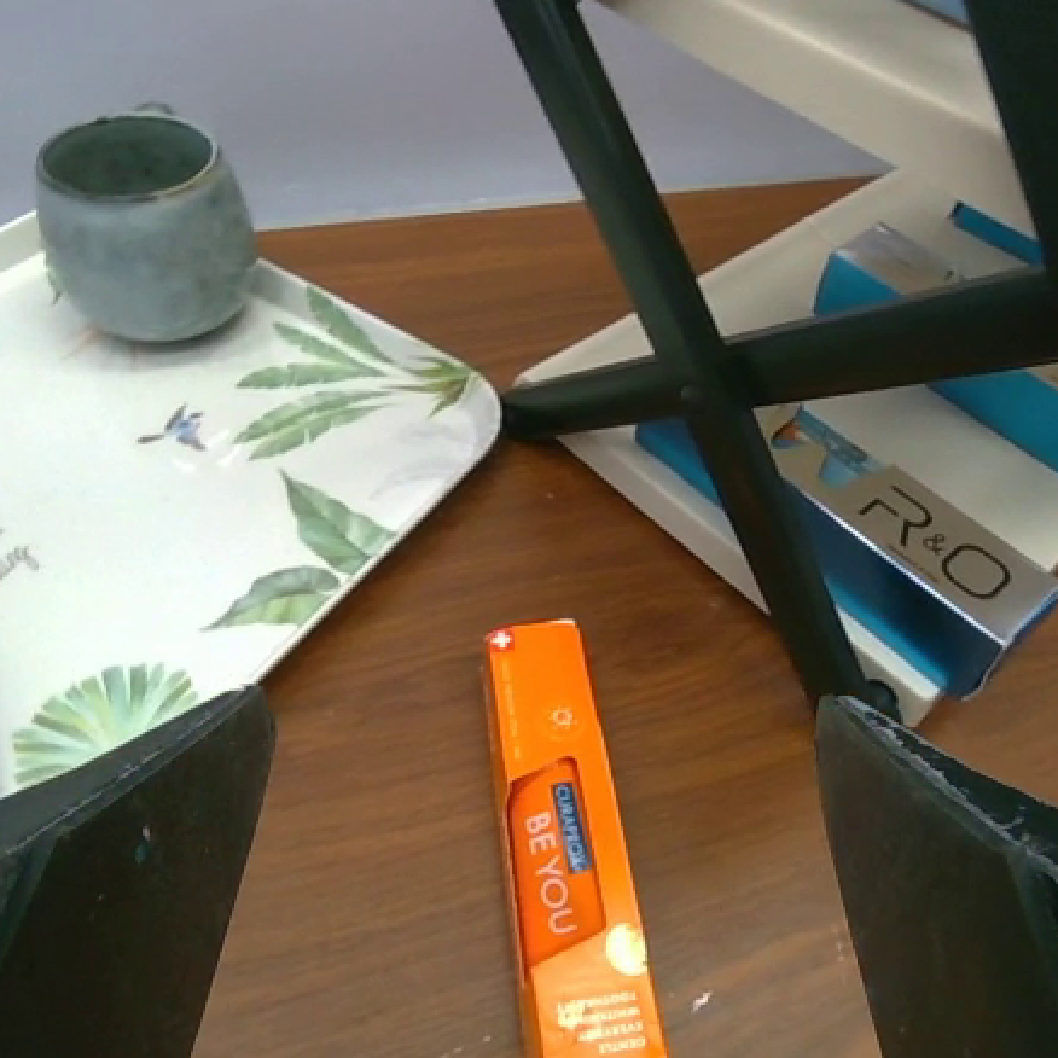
Q1. To get the grey cup more centred, should the arm rotate the camera a bit left?
A1. yes

Q2. Suppose the picture is shown in a mirror. Does the grey cup then appear on the left?
A2. no

Q3. Of the left or right border of the picture, which does the leaf-patterned tray at (119, 525) sit nearer to?
A3. left

